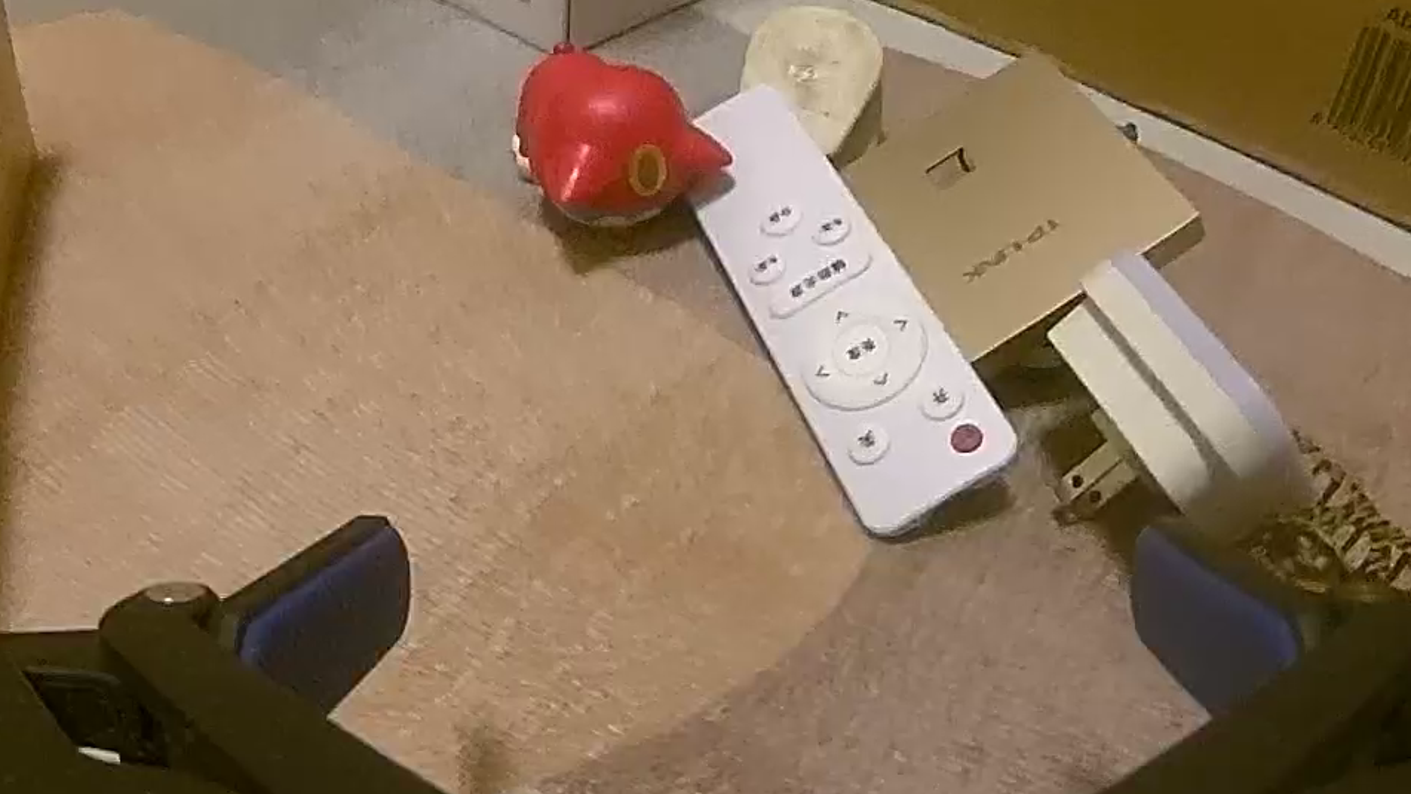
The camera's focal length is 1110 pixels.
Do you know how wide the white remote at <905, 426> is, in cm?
3.8 centimeters
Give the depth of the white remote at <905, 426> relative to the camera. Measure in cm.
24.5 centimeters
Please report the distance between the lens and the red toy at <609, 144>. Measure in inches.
11.2 inches
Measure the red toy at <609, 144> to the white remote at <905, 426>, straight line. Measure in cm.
10.6 centimeters
